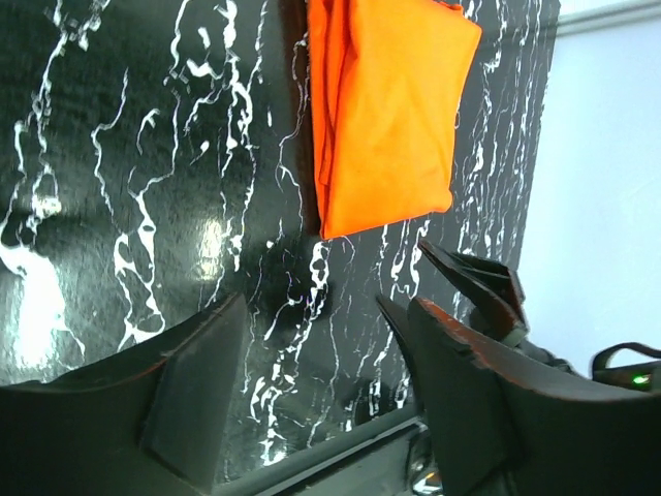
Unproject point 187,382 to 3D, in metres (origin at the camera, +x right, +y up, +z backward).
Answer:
(-0.033, -0.030, -0.092)

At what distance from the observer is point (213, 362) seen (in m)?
0.112

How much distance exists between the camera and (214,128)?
0.271m

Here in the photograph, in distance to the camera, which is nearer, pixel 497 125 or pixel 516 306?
pixel 516 306

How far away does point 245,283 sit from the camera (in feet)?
1.012

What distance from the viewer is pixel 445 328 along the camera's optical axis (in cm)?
10.9

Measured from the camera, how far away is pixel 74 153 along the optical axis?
0.213 m

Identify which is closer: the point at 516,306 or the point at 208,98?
the point at 208,98

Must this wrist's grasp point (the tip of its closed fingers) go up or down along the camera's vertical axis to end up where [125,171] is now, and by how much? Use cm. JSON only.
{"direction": "up", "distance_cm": 6.6}

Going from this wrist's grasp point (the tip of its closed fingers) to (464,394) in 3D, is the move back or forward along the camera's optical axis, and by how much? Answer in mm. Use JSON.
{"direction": "back", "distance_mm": 57}

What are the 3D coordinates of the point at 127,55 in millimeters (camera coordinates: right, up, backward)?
(-115, 111, -225)

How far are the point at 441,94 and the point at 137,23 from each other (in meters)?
0.292

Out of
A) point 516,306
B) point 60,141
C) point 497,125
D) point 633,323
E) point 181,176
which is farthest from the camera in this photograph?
point 633,323

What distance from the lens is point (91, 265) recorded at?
8.94 inches

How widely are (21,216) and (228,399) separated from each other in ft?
0.509

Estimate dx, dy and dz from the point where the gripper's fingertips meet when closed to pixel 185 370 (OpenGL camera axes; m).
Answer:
(-0.031, -0.007, 0.059)

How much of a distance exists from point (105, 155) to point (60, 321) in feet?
0.313

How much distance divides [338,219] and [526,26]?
0.546 meters

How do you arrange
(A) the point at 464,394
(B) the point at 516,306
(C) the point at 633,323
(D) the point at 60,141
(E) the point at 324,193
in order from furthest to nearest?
(C) the point at 633,323 → (E) the point at 324,193 → (B) the point at 516,306 → (D) the point at 60,141 → (A) the point at 464,394

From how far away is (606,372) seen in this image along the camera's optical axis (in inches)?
11.35

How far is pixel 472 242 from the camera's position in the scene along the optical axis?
24.02 inches

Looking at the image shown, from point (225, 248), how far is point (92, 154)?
10.4 cm

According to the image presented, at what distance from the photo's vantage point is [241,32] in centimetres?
27.5

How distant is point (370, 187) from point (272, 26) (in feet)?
0.487

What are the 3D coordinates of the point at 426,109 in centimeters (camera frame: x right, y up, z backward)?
(9.3, 14.1, -39.6)

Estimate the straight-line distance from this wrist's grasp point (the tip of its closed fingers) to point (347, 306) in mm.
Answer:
260

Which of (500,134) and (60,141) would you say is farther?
(500,134)
